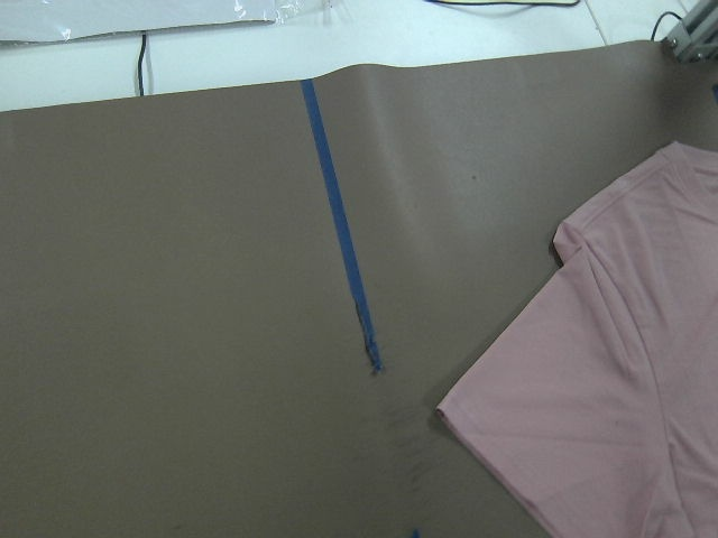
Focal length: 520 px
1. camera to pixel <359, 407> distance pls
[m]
0.367 m
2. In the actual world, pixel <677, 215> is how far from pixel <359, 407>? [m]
0.327 m
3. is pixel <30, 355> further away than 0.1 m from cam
yes
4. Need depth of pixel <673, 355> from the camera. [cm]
41.3 cm
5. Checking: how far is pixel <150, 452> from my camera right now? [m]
0.340 m
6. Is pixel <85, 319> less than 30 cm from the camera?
no
